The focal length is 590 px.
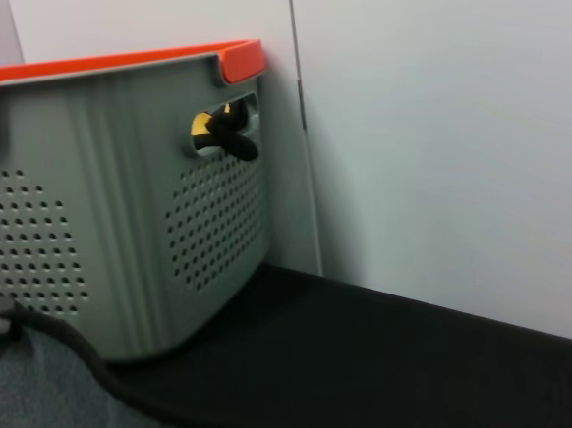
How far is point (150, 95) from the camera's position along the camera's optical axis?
0.355m

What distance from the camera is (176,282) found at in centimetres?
39.9

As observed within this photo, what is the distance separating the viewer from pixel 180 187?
393 mm

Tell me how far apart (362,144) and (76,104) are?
0.831 feet

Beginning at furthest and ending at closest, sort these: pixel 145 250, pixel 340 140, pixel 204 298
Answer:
1. pixel 340 140
2. pixel 204 298
3. pixel 145 250

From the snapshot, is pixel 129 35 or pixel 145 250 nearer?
pixel 145 250

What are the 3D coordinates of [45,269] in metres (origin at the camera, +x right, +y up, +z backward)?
(-0.150, -0.035, -0.379)

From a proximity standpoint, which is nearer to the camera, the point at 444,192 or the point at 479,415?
the point at 479,415

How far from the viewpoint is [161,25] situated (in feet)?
1.939

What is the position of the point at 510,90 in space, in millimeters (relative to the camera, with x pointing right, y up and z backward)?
(160, 88, -424)

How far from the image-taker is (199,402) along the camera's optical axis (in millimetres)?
357

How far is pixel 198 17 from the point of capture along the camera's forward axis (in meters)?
0.564

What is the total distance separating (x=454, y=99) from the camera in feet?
1.476

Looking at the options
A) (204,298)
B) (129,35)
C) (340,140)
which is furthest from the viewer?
(129,35)

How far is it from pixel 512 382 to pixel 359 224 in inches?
8.77

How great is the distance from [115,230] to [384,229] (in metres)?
0.251

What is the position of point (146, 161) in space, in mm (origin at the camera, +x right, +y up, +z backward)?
(-84, 32, -361)

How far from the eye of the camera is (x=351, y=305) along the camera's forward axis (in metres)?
0.442

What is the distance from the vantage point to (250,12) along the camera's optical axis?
1.741 feet

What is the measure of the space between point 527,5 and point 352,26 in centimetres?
13.4

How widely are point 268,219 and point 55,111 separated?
0.888ft

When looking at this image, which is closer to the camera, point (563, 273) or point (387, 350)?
point (387, 350)

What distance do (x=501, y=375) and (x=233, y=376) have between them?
0.163 metres
